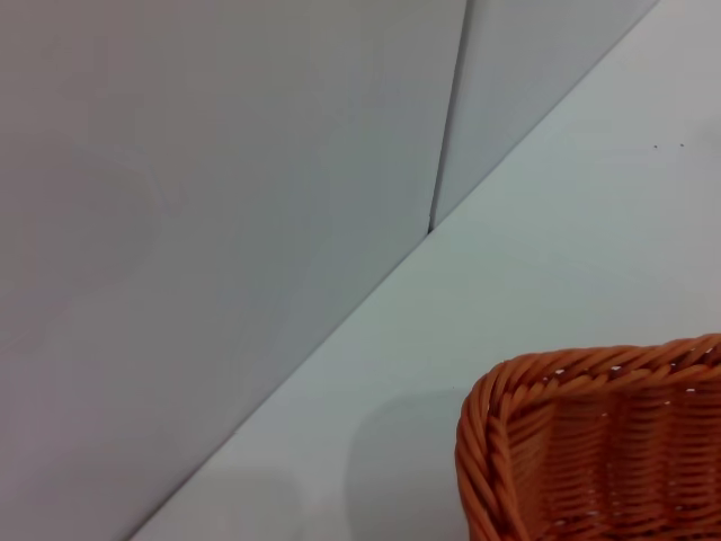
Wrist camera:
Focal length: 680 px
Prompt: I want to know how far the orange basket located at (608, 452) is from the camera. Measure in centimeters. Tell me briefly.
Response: Roughly 25.3cm from the viewpoint.

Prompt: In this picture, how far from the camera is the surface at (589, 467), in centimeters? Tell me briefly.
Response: Somewhere near 25.6cm.

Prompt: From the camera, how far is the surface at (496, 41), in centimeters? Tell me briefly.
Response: About 29.6cm.

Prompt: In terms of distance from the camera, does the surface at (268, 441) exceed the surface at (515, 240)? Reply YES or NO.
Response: NO

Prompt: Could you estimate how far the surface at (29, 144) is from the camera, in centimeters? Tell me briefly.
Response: Depth: 14.1cm.

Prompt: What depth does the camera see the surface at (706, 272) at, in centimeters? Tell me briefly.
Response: Roughly 35.1cm from the viewpoint.

